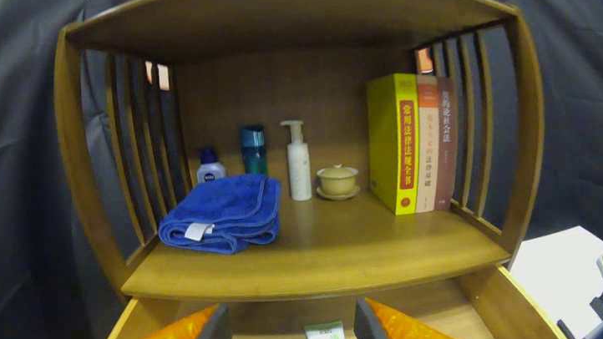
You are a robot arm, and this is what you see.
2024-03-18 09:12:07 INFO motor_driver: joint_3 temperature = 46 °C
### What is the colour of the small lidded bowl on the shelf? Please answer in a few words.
Pale yellow.

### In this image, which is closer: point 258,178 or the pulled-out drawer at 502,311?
the pulled-out drawer at 502,311

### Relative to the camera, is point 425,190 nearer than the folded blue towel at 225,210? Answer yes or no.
no

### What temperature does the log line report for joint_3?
The log line reports a temperature of 46 °C for joint_3.

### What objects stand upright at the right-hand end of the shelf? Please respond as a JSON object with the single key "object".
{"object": "books"}

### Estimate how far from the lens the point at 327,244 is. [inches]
14.9 in

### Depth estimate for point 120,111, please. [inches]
14.5 in

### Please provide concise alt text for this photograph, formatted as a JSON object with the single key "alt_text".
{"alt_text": "A wooden shelf with slatted sides holding a folded cloth, bottles, a small lidded bowl and thick books, with gripper fingers visible at the bottom edge."}

